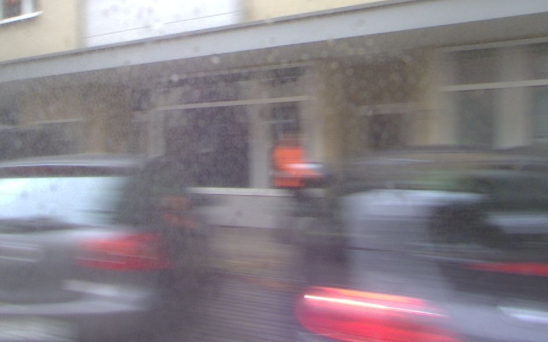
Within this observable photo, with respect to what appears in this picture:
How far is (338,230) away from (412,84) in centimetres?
779

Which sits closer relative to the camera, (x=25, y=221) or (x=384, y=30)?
(x=25, y=221)

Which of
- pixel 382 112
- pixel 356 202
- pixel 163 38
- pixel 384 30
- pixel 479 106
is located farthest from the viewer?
pixel 382 112

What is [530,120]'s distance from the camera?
27.4 ft

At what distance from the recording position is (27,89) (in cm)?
1299

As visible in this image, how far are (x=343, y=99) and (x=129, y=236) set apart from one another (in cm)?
738

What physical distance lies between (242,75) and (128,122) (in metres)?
3.30

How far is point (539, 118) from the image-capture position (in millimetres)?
8326

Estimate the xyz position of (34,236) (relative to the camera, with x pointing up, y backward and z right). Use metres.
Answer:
(-0.37, -3.11, -1.41)

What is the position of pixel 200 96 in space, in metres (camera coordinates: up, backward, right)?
(1.93, -14.66, -1.98)

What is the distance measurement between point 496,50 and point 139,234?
729 cm

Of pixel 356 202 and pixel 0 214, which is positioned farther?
pixel 0 214

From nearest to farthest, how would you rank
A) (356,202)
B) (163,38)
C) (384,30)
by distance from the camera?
(356,202)
(384,30)
(163,38)

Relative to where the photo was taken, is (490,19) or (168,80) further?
(168,80)

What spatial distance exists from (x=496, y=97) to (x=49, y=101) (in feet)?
31.8

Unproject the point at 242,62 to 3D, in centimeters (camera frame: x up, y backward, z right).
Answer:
(189, -996, -58)

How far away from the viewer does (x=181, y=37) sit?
9.19 meters

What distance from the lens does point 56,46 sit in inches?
494

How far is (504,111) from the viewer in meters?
8.53

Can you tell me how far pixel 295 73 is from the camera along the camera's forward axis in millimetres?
11068

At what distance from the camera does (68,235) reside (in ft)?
10.2

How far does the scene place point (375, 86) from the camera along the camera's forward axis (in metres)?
10.6

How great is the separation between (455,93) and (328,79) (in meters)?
2.08
